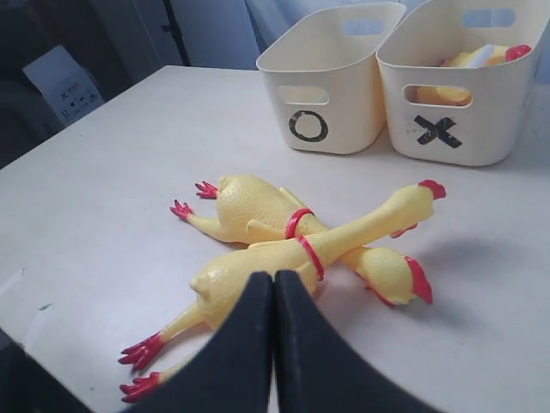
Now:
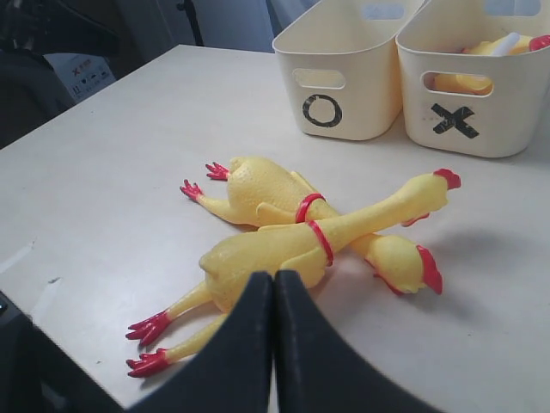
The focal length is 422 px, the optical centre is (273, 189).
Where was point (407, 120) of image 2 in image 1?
[392, 133]
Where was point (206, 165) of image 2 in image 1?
[196, 184]
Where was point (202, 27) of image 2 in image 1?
[188, 46]
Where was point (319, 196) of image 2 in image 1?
[308, 211]
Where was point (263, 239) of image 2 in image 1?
[253, 257]
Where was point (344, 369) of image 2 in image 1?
on the gripper
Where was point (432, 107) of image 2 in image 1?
[415, 119]
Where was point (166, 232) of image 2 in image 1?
[157, 253]
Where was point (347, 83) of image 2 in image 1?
[331, 99]
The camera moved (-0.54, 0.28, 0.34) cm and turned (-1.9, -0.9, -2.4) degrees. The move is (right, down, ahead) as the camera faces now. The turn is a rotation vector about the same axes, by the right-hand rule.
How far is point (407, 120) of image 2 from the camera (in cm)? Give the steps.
Match in image 1: (392, 133)
Lens distortion: small
With the camera's turn undone = (392, 133) rotated by (1.9, 0.9, 2.4) degrees = (402, 124)
Parallax in x = 402 - 407 = -5 px, too small to triangulate
Depth: about 57.8 cm
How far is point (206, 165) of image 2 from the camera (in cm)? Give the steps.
Match in image 1: (196, 184)
Lens distortion: small
With the camera's turn undone = (196, 184) rotated by (1.9, 0.9, 2.4) degrees = (203, 167)
Parallax in x = 203 - 206 = -3 px, too small to triangulate
Depth: about 66.0 cm
